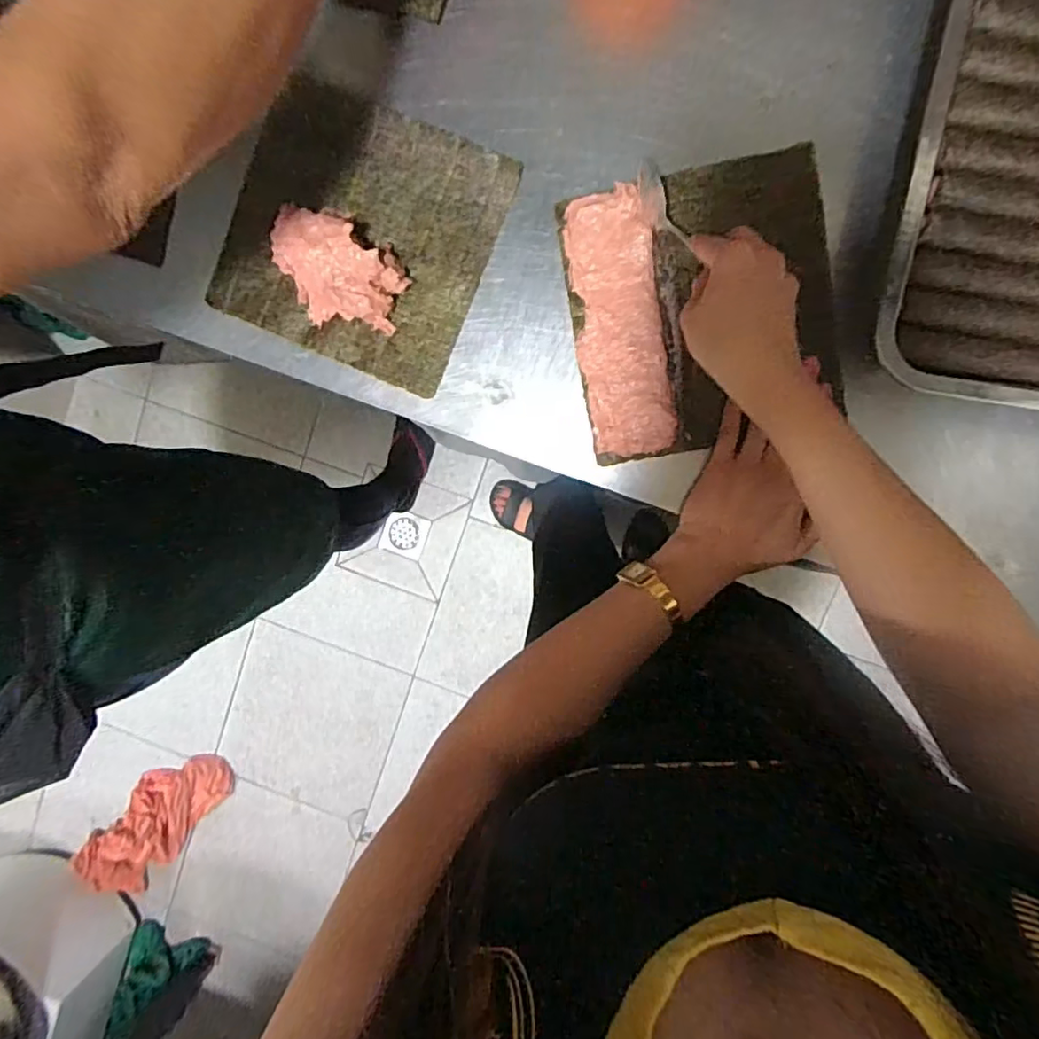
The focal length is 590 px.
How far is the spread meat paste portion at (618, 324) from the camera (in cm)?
44.3
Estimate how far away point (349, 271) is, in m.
0.432
